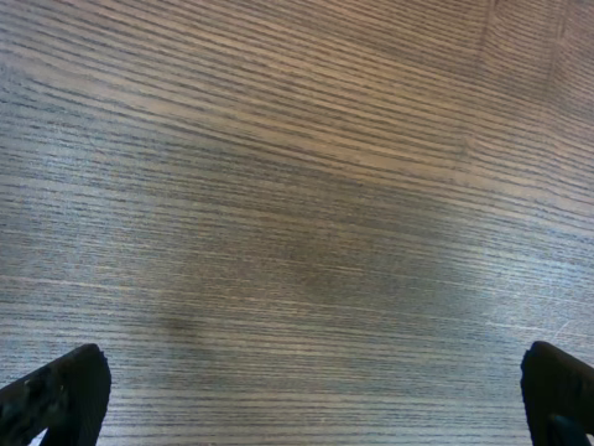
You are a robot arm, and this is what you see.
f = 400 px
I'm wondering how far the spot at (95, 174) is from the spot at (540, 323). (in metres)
about 0.191 m
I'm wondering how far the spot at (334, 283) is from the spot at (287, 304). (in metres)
about 0.020 m
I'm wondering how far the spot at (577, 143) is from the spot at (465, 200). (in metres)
about 0.064 m
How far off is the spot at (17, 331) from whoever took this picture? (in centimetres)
about 13.4 cm
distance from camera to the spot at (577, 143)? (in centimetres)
about 17.6 cm
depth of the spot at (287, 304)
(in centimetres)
about 15.1 cm
